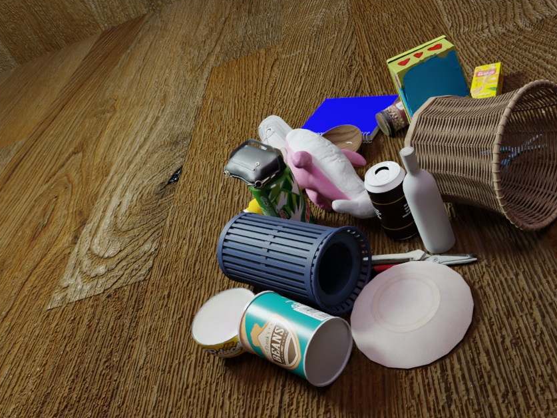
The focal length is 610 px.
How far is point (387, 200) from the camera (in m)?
1.01
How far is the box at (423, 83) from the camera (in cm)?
114.2
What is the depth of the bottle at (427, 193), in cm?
96.6
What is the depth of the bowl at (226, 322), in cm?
99.4
